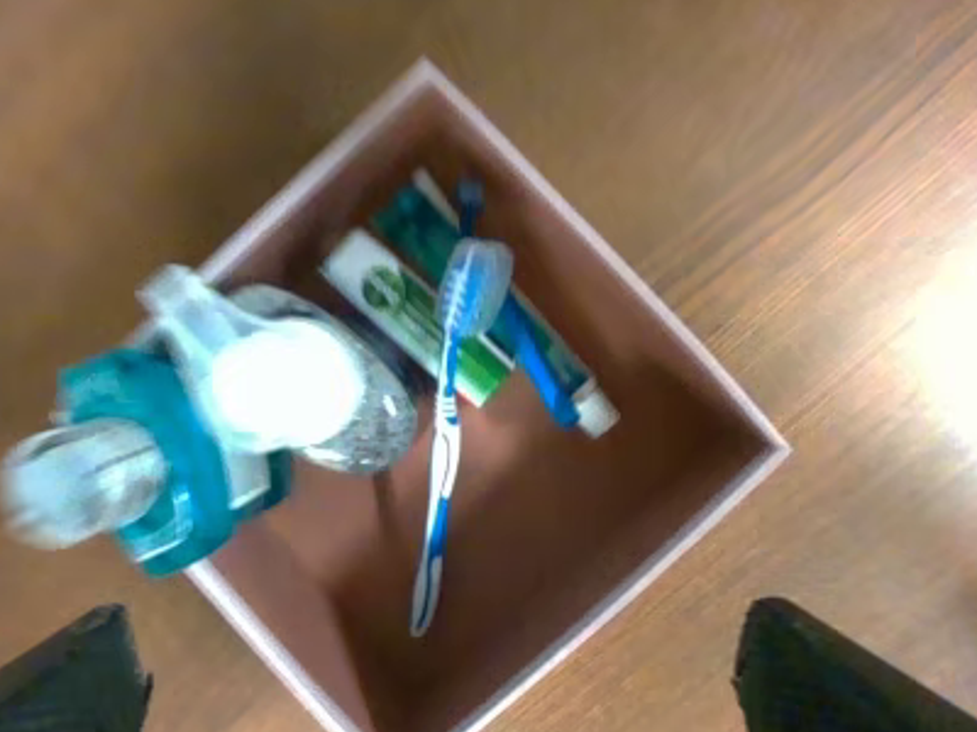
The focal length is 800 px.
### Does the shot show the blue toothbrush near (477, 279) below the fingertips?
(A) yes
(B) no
(B) no

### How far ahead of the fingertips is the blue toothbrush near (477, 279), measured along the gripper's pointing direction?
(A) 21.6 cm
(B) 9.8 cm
(A) 21.6 cm

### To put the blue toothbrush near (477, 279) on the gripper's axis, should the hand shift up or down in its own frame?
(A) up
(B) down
(B) down

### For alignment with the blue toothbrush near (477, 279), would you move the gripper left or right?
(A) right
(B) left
(A) right

